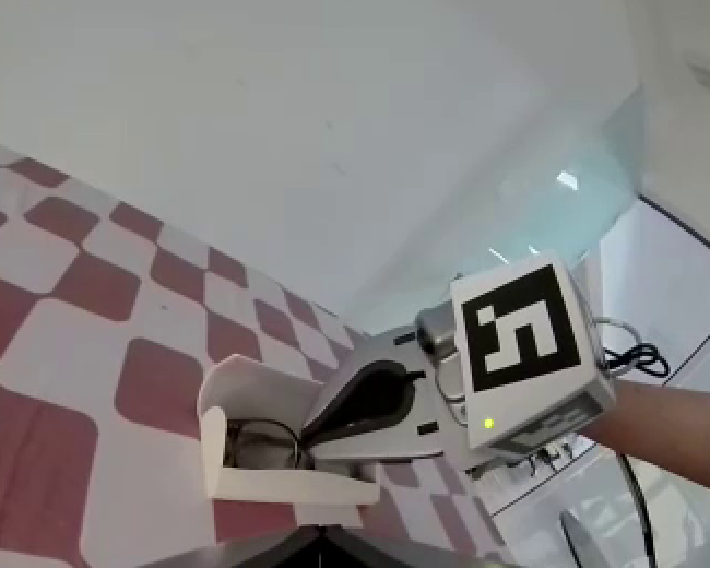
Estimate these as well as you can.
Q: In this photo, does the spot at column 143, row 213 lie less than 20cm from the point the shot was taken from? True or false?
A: False
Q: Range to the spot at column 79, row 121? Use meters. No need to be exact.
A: 0.67m
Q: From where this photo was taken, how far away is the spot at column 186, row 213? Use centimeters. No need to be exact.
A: 94cm
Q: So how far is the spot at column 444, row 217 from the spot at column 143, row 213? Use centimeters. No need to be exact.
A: 121cm
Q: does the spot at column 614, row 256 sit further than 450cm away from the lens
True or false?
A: False
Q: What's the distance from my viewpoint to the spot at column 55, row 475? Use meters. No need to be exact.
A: 0.10m
